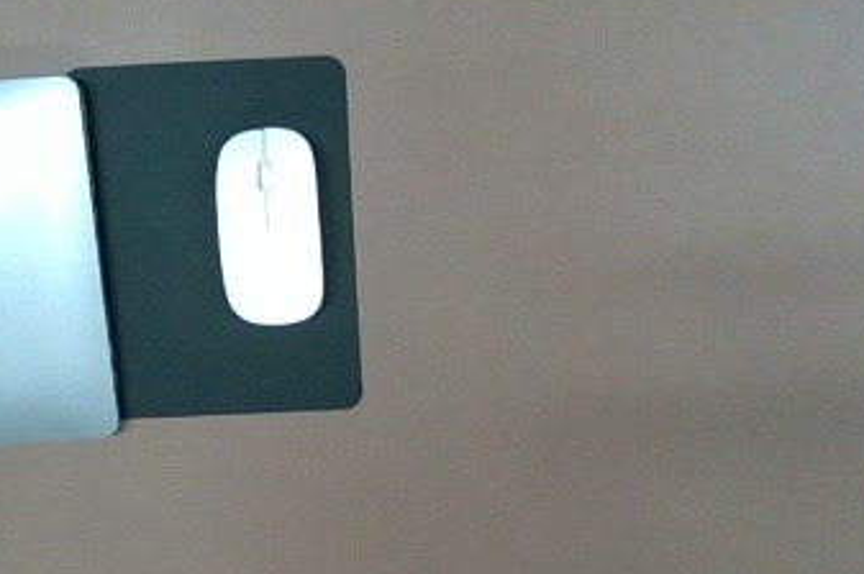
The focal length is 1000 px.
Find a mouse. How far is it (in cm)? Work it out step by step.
Pixel: (273, 226)
Edges: (262, 128), (276, 323)
Apparent span = sqrt((276 - 262)**2 + (323 - 128)**2) = 196 px
Physical span ~ 11.3 cm
Depth = focal length * physical span / apparent span = 1000 * 11.3 / 196 = 57.7 cm
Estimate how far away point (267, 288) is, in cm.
58.6
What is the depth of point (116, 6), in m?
0.564
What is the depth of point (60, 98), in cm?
56.2
